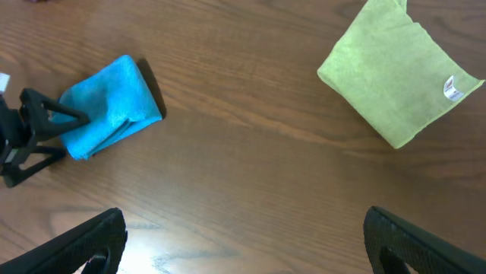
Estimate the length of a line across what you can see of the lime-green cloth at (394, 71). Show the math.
Actual span ≈ 19.7 cm
Edge pixels: (350, 26), (438, 117)
Apparent span = √((438 - 350)² + (117 - 26)²) = 127 px
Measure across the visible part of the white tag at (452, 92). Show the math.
Actual span ≈ 3.4 cm
Edge pixels: (446, 81), (457, 100)
Apparent span = √((457 - 446)² + (100 - 81)²) = 22 px
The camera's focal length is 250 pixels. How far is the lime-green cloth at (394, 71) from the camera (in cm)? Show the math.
Distance from the camera = focal length · actual span / apparent span = 250 · 19.7 / 127 = 38.8 cm
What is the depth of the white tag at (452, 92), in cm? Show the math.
Distance from the camera = focal length · actual span / apparent span = 250 · 3.4 / 22 = 38.6 cm
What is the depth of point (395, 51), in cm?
39.8
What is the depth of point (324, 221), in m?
0.342
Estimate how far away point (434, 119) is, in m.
0.364
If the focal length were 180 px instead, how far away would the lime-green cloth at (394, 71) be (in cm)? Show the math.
Distance from the camera = focal length · actual span / apparent span = 180 · 19.7 / 127 = 27.9 cm
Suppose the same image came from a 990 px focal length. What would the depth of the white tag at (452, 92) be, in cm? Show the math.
Distance from the camera = focal length · actual span / apparent span = 990 · 3.4 / 22 = 153.0 cm
